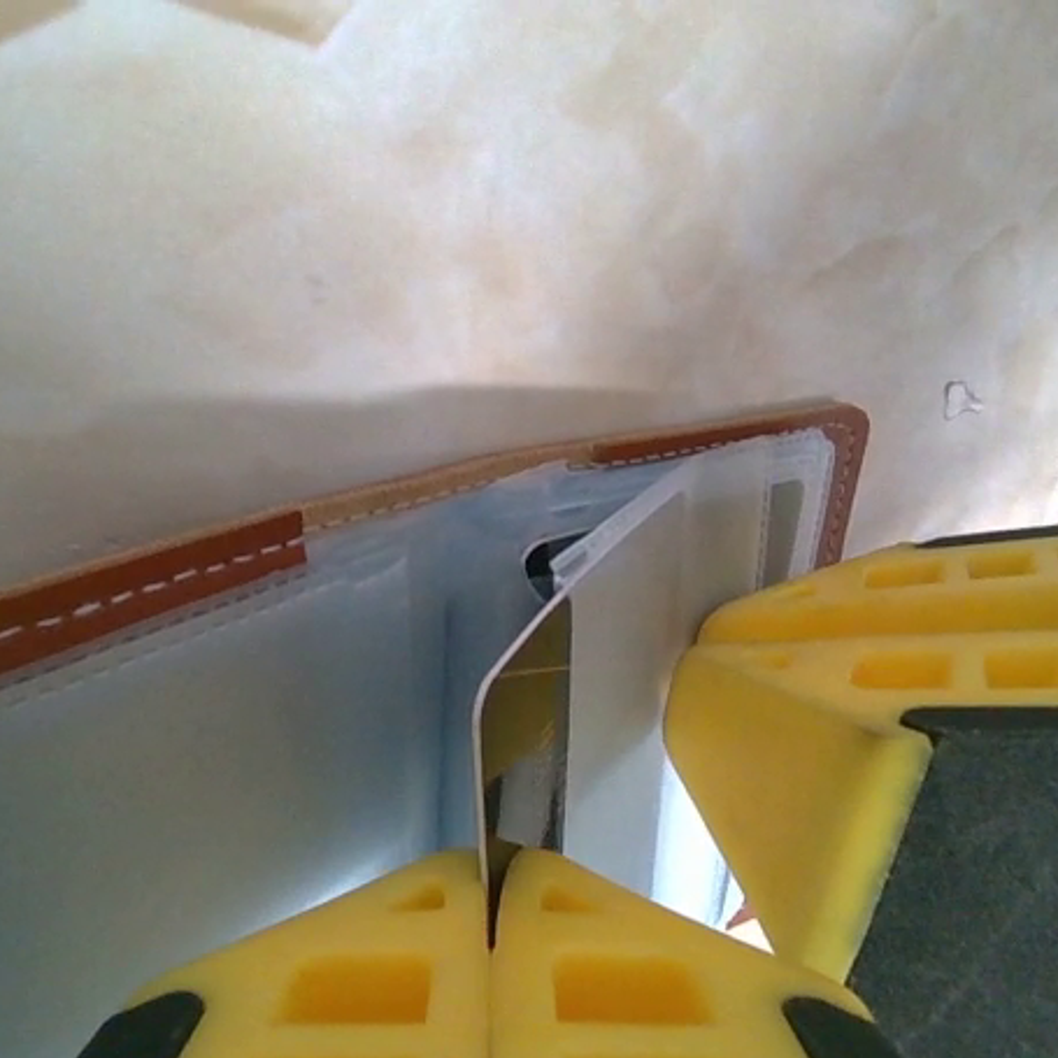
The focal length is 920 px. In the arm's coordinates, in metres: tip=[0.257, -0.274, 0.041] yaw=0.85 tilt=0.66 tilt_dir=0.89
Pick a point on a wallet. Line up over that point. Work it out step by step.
Wallet: at (43, 791)
Going straight down, the gripper lands at: (374, 785)
Offset right in the picture ≈ -0.035 m
Offset up in the picture ≈ 0.016 m
Picture right, in the arm's axes = (cos(yaw), sin(yaw)) = (cos(0.85), sin(0.85)) = (0.660, 0.751)
Picture up, in the arm's axes = (-sin(yaw), cos(yaw)) = (-0.751, 0.660)
Move = offset right × picture right + offset up × picture up = -0.035 × (0.660, 0.751) + 0.016 × (-0.751, 0.660) = (-0.035, -0.016) m
Target = tip + move = (0.257, -0.274) + (-0.035, -0.016) = (0.222, -0.290) m
Length of the move = √((-0.035)² + (-0.016)²) = 0.038 m
Lined up already (within 0.02 m)? 0.038 ≥ 0.02, so no
